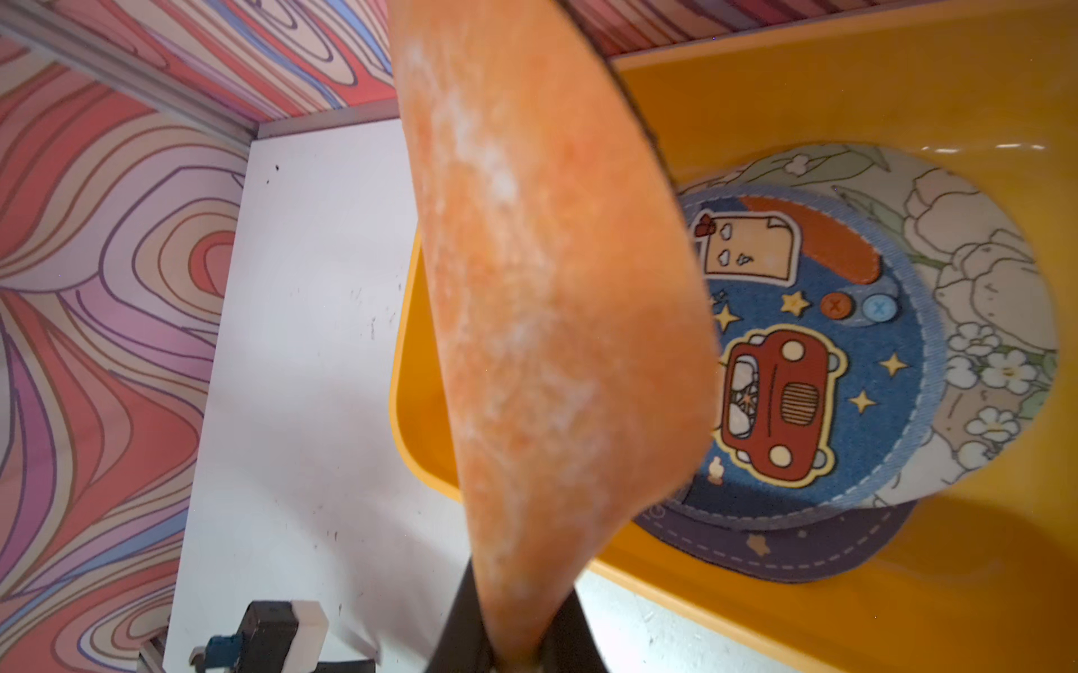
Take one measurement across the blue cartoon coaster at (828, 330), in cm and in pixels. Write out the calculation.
Physical span ≈ 16.3 cm
Edges: (801, 524), (818, 195)
Span in the image = √((818 - 801)² + (524 - 195)²) = 329 px
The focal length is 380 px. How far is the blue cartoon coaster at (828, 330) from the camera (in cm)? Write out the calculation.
Depth = focal length · physical span / span in the image = 380 · 16.3 / 329 = 18.8 cm
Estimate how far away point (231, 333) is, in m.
0.515
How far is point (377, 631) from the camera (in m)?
0.342
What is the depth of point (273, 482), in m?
0.435
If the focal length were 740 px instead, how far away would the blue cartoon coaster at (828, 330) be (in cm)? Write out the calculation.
Depth = focal length · physical span / span in the image = 740 · 16.3 / 329 = 36.7 cm
